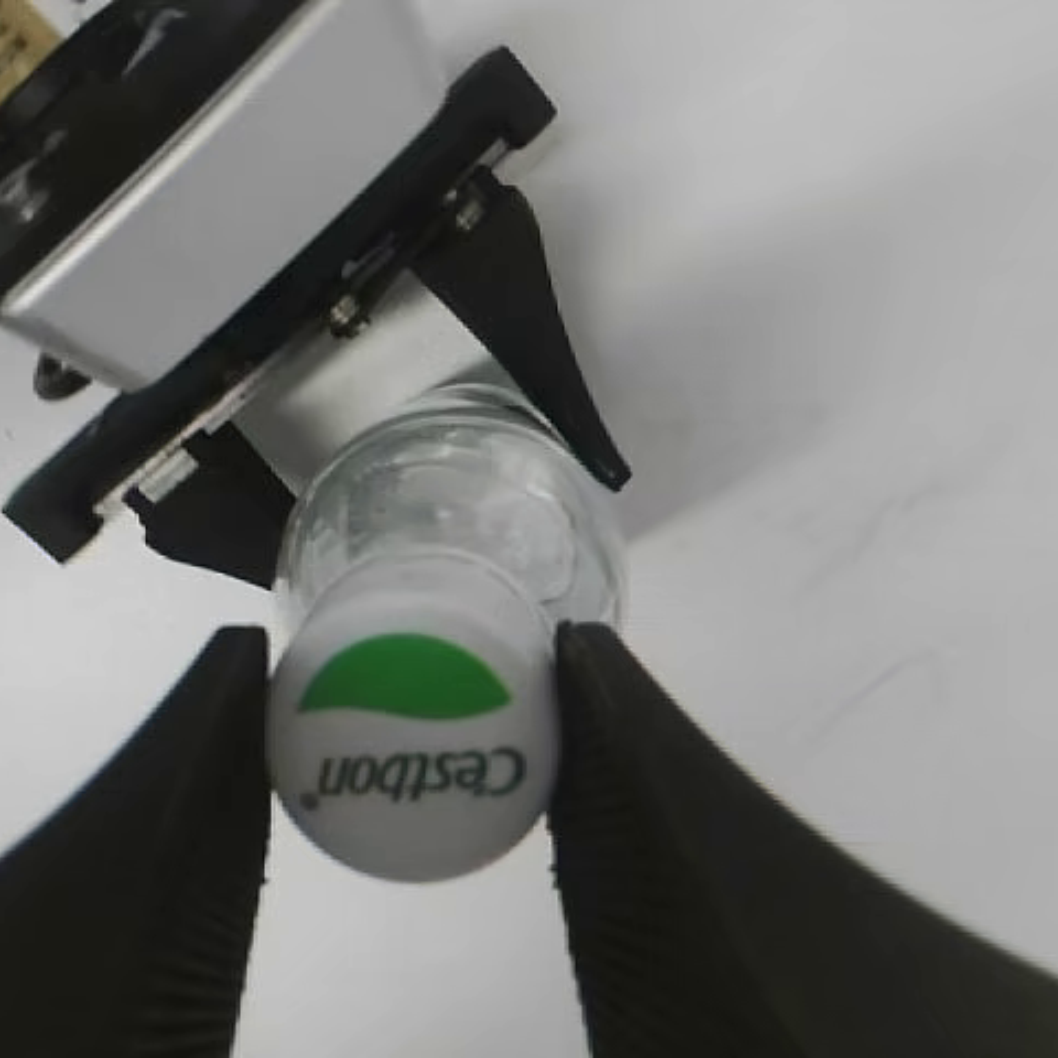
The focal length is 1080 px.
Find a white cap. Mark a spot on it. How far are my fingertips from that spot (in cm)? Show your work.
Where the fingertips would meet: pixel (415, 716), depth: about 12.1 cm
White cap: pixel (413, 706), depth: about 10.5 cm
Ahead = object depth - fingertip depth = 10.5 - 12.1 = -1.6 cm
Right of the fingertips: about 0.0 cm
Down from the fingertips: about -0.4 cm
Straight-line distance = sqrt(ahead^2 + right^2 + down^2) = sqrt((-1.6)^2 + 0.0^2 + (-0.4)^2) = 1.6 cm
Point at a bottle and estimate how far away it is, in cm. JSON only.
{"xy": [461, 523], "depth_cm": 15.3}
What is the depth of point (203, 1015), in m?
0.09
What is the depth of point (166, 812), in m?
0.08
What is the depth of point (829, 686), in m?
0.28
